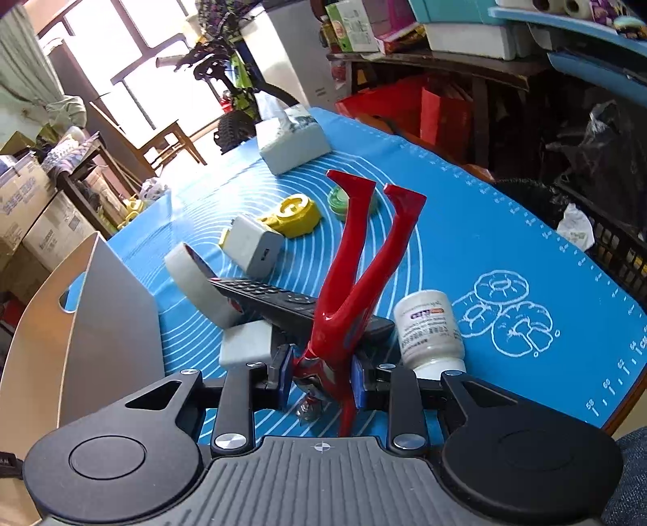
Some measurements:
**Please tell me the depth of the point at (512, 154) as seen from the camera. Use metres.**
About 0.638 metres from the camera.

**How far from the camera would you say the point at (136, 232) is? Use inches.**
20.3 inches or so.

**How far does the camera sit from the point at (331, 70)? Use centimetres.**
Around 115.3 centimetres.

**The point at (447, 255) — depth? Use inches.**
Its depth is about 9.0 inches.

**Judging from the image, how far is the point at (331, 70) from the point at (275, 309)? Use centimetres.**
138.7 centimetres

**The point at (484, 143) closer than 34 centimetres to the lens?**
no

